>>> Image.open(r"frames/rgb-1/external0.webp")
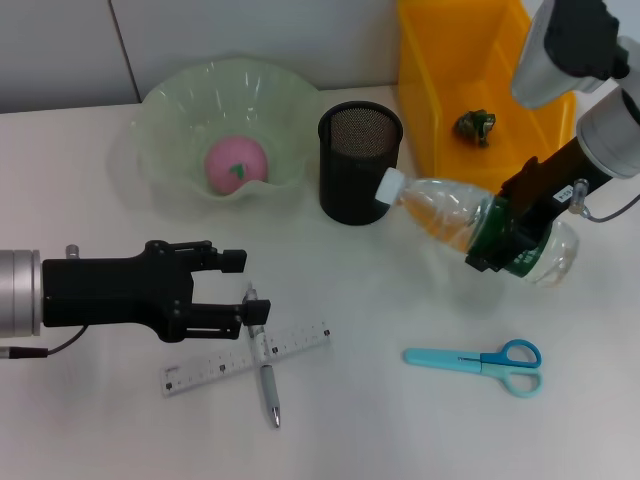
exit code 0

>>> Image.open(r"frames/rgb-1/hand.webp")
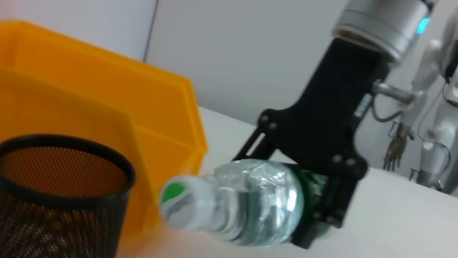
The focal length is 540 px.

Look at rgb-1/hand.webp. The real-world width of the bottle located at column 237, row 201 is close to 0.055m.
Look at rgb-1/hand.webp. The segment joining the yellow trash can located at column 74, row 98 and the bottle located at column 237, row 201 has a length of 0.146m.
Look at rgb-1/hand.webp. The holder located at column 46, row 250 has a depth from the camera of 0.304m.
